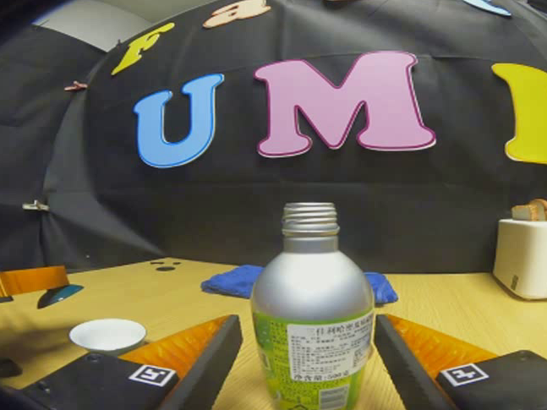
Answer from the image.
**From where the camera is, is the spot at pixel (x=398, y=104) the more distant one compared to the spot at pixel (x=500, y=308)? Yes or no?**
yes

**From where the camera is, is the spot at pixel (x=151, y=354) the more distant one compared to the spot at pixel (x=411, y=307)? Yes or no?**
no

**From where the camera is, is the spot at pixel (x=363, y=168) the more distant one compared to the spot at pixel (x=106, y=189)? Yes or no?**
no

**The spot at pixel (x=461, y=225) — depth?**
roughly 43.2cm

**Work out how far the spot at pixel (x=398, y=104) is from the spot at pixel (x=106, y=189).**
roughly 82.3cm

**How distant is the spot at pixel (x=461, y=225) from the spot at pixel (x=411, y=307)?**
roughly 23.3cm

